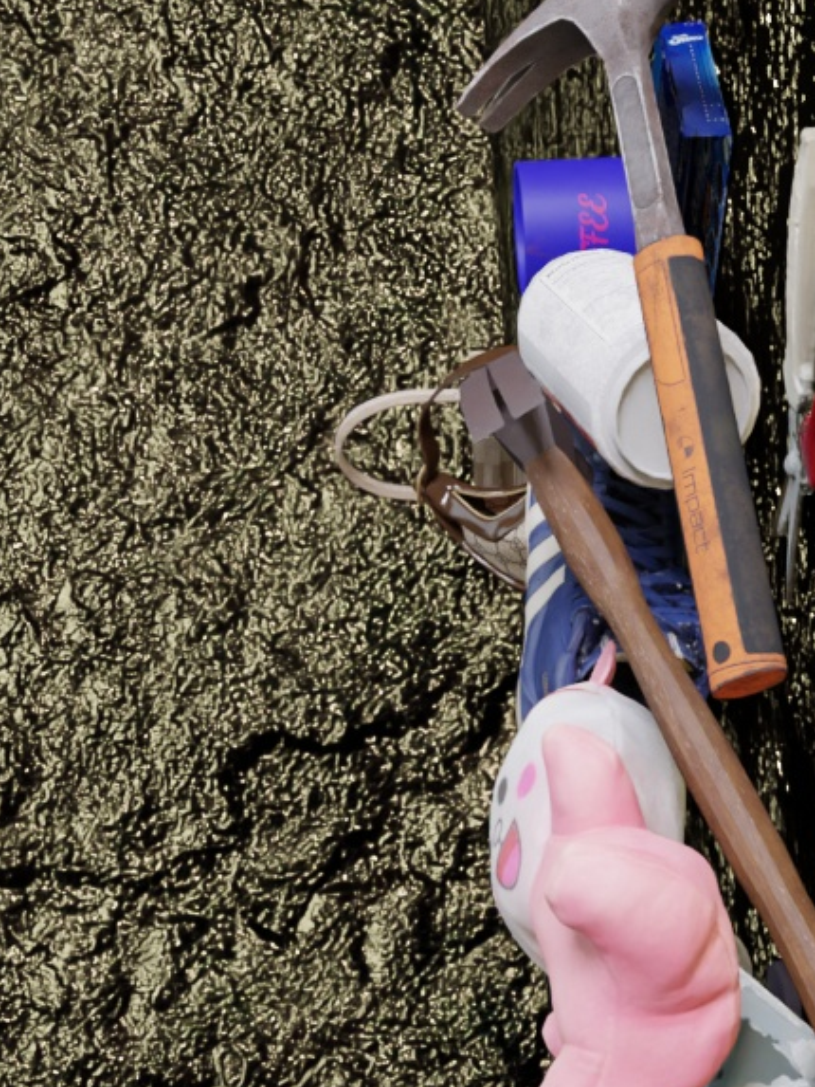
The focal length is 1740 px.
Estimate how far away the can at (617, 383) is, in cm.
79.8
